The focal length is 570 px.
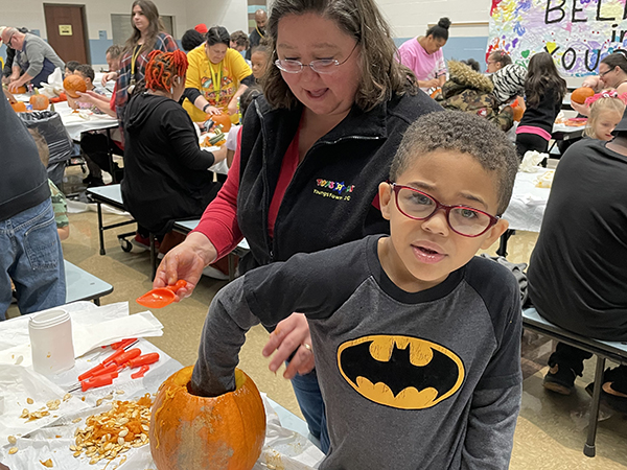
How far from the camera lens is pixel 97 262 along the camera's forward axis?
4.66m

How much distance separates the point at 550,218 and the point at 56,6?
14.5m

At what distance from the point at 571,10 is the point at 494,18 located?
1.34 m

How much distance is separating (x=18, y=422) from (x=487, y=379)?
111cm

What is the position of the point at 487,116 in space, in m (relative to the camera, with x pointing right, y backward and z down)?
(1.48, -4.81, -1.01)

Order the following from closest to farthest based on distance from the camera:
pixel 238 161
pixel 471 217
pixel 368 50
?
pixel 471 217 < pixel 368 50 < pixel 238 161

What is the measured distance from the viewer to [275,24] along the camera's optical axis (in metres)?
1.38

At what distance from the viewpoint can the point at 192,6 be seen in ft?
52.6

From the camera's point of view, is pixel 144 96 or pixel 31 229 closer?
pixel 31 229

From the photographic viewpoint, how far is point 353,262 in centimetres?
104

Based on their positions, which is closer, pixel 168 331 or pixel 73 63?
pixel 168 331

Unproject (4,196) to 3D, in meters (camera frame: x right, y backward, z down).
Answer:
(-1.11, -2.06, -0.14)

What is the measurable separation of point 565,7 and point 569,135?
2.70m

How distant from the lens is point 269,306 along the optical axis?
101cm

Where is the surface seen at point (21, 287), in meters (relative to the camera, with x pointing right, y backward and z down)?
(-1.18, -2.30, 0.21)

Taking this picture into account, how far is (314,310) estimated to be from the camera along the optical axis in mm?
1036

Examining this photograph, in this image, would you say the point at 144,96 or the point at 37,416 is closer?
the point at 37,416

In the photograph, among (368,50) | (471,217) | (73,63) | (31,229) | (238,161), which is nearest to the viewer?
(471,217)

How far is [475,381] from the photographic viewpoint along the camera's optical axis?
1.04 metres

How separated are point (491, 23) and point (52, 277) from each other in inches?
363

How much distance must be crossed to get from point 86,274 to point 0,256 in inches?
30.4

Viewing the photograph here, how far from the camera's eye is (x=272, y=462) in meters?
1.27

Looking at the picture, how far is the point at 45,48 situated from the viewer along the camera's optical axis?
7.79 m
